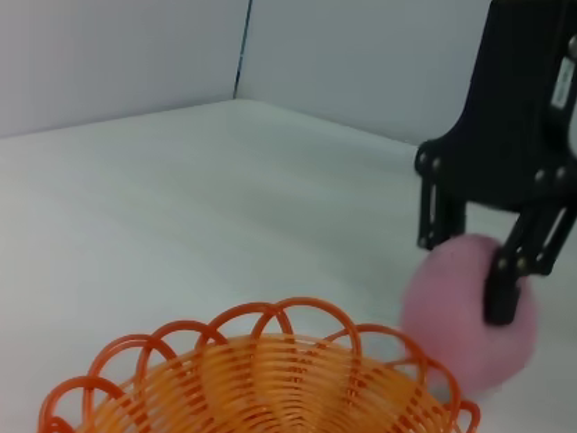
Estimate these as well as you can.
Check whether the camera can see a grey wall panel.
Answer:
yes
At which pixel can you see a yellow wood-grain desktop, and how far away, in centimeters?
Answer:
no yellow wood-grain desktop visible
